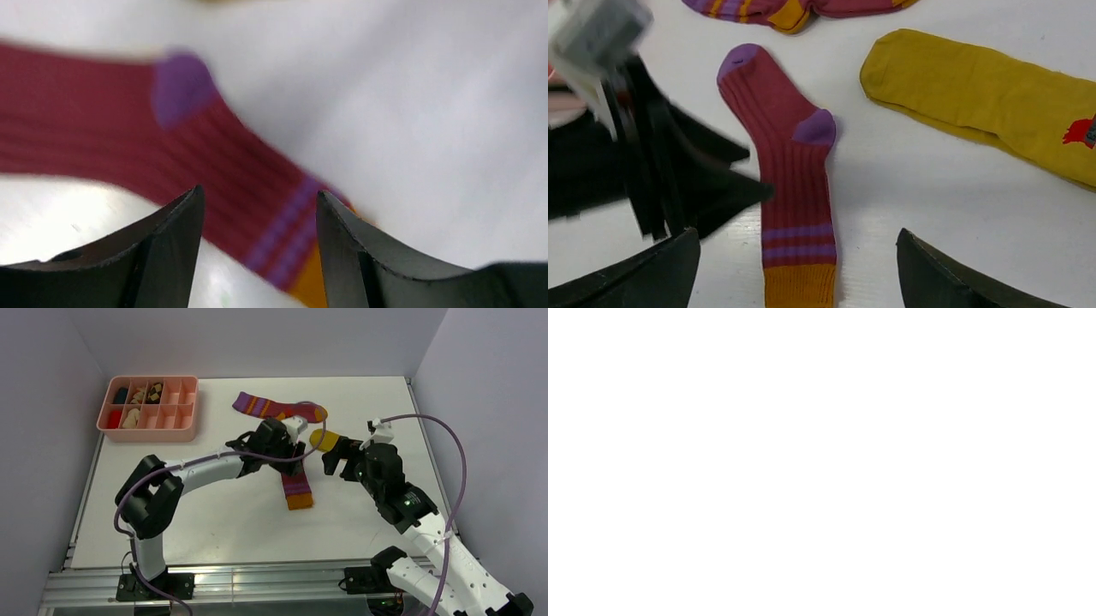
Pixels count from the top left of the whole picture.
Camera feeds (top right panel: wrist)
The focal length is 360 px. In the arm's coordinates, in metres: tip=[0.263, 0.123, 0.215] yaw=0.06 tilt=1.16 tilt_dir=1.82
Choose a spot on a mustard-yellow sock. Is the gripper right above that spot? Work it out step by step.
Mustard-yellow sock: pixel (978, 96)
Where the gripper would land: (893, 267)
Offset right in the image ≈ 0.087 m
Offset up in the image ≈ 0.149 m
Image right, in the arm's axes = (cos(yaw), sin(yaw)) = (cos(0.06), sin(0.06)) = (0.998, 0.060)
Image up, in the arm's axes = (-sin(yaw), cos(yaw)) = (-0.060, 0.998)
Move = offset right × image right + offset up × image up = 0.087 × (0.998, 0.060) + 0.149 × (-0.060, 0.998) = (0.078, 0.154) m
New position = tip + move = (0.263, 0.123) + (0.078, 0.154) = (0.341, 0.277) m
Length of the move = √(0.078² + 0.154²) = 0.173 m
Lined up (within 0.02 m)? 0.173 ≥ 0.02, so no
